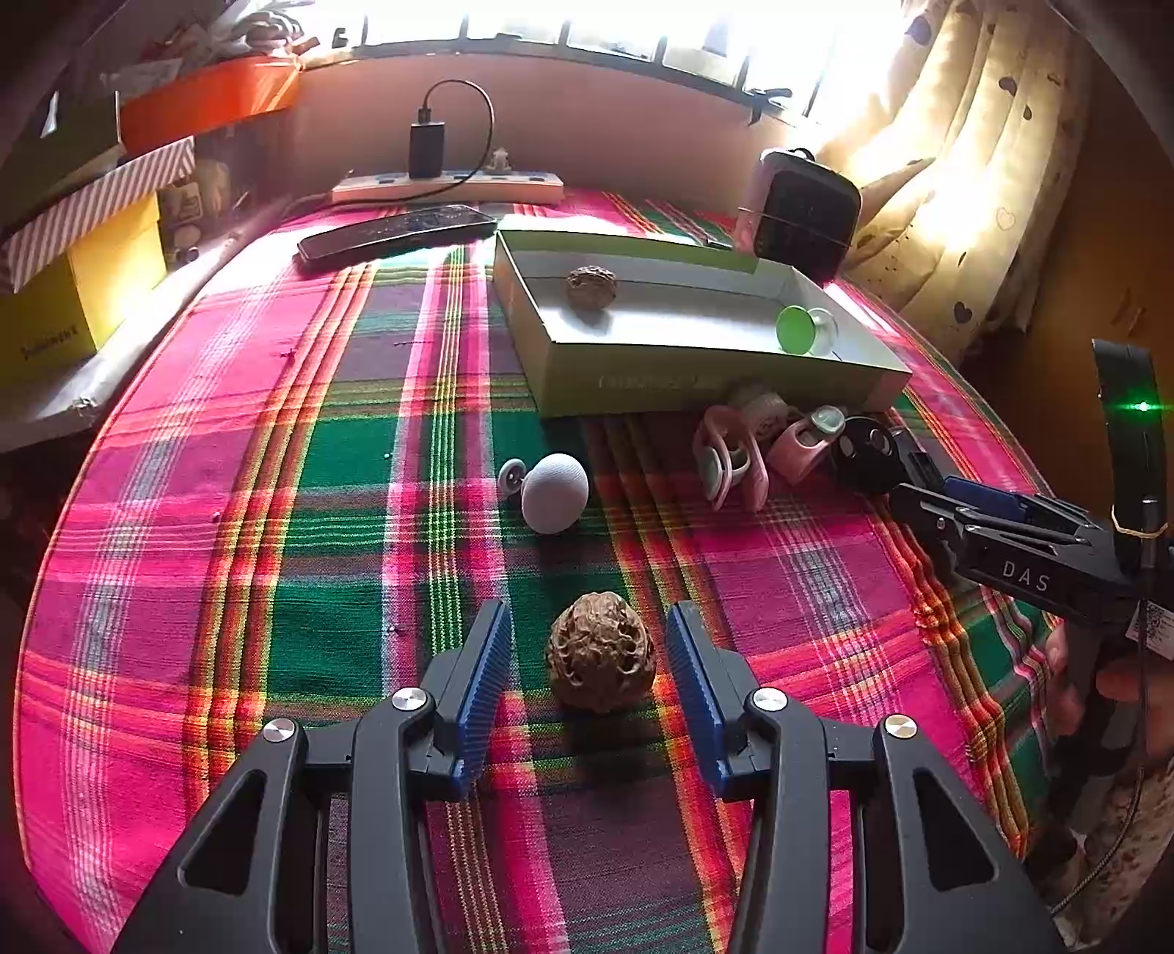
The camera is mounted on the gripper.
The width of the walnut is 2.6 centimeters.
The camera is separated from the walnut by 9.9 centimeters.
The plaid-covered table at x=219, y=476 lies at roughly 13.5 centimeters from the camera.
